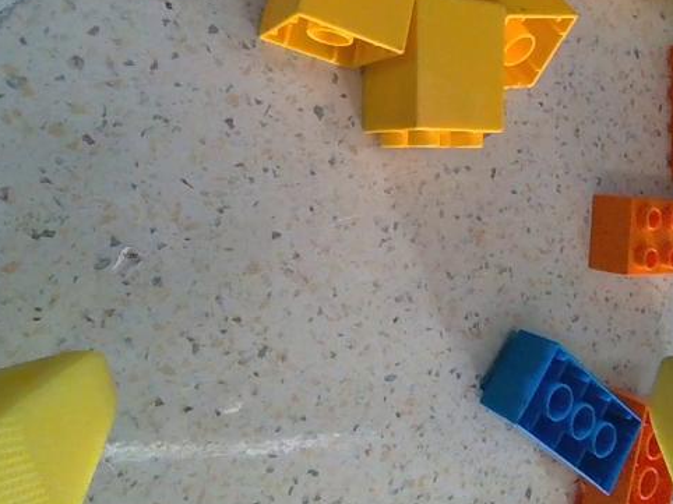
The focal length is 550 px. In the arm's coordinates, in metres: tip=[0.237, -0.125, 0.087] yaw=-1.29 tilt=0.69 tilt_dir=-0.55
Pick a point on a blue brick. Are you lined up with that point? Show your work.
Blue brick: at (566, 406)
Spot straight below the gripper: (246, 293)
Offset right in the picture ≈ 0.110 m
Offset up in the picture ≈ -0.049 m
Picture right, in the arm's axes = (cos(yaw), sin(yaw)) = (cos(-1.29), sin(-1.29)) = (0.277, -0.961)
Picture up, in the arm's axes = (-sin(yaw), cos(yaw)) = (0.961, 0.277)
Move = offset right * picture right + offset up * picture up = 0.110 * (0.277, -0.961) + (-0.049) * (0.961, 0.277) = (-0.017, -0.119) m
Goal = tip + move = (0.237, -0.125) + (-0.017, -0.119) = (0.220, -0.244) m
Distance to move = sqrt((-0.017)^2 + (-0.119)^2) = 0.120 m
Lined up (within 0.02 m)? 0.120 >= 0.02, so no
